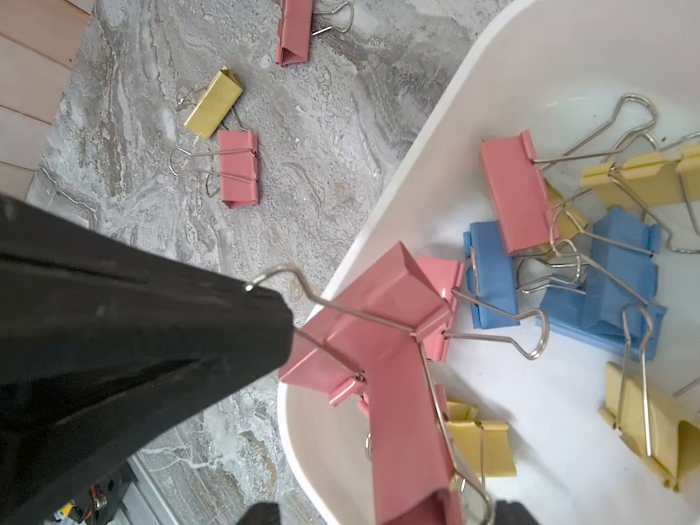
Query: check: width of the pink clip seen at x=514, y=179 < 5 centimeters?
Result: Yes.
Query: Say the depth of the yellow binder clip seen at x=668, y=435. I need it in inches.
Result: 5.8
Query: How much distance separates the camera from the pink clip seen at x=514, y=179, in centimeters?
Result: 18.7
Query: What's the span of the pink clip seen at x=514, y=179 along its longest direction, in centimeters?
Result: 5.0
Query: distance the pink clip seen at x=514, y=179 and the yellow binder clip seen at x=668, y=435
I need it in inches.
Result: 4.5
